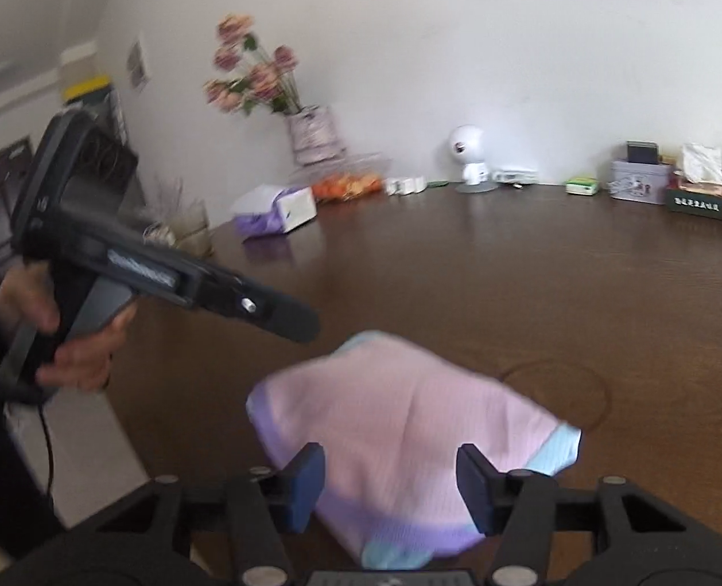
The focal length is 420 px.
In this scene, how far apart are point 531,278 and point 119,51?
3.141 meters

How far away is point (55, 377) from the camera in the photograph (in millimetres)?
204

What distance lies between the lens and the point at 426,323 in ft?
1.154

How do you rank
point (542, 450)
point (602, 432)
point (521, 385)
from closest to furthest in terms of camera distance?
1. point (542, 450)
2. point (602, 432)
3. point (521, 385)

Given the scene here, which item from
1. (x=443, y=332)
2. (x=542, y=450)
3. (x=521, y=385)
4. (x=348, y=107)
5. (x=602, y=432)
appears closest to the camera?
(x=542, y=450)

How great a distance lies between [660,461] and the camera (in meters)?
0.163

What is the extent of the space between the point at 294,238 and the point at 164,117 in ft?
6.244

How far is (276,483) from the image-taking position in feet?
0.299

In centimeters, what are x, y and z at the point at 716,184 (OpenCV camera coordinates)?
(49.5, -17.9, 43.8)

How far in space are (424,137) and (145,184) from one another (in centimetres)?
260.6

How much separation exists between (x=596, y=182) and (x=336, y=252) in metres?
0.455

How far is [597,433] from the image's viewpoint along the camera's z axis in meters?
0.195

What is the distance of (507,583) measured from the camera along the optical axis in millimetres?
48

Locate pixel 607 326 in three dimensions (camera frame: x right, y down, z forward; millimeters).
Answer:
(185, 20, 283)

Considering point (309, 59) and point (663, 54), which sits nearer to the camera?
point (663, 54)

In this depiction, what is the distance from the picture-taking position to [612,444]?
18.5 centimetres

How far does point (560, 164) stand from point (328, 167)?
1.859 feet

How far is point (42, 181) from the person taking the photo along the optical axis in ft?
0.590

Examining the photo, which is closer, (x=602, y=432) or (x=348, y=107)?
(x=602, y=432)

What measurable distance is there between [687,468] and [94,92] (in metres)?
3.722

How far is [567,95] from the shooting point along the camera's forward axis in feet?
2.122

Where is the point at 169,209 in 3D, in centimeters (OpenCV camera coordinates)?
(-125.6, -58.0, 258.8)
